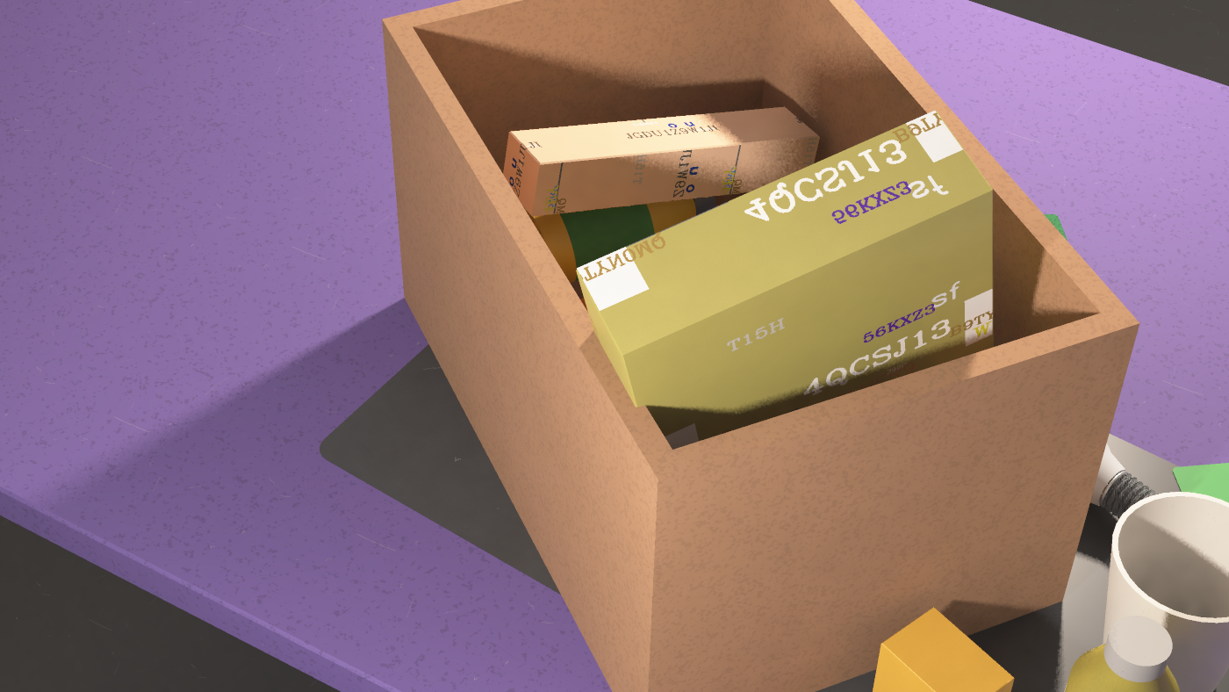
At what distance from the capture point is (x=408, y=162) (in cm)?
119.7

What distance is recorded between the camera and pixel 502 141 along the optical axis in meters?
1.241

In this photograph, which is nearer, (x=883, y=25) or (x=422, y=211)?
(x=422, y=211)

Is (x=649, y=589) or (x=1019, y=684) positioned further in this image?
(x=1019, y=684)

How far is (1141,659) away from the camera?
959 millimetres

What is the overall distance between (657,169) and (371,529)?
0.877ft

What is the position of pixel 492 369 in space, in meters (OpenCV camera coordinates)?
(-0.069, 0.013, 1.145)

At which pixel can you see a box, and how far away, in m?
(803, 286), 0.926 m

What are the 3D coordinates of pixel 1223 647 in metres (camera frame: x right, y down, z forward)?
(0.311, 0.154, 1.032)

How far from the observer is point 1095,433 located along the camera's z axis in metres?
1.042

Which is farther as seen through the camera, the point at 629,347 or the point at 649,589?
the point at 649,589

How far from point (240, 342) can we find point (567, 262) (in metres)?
0.232

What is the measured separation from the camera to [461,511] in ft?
3.893

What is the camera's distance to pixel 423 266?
48.68 inches

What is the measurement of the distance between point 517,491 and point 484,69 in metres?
0.250

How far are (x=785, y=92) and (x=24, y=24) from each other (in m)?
0.609

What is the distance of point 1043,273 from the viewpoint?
1037mm

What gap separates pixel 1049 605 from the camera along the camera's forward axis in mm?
1144
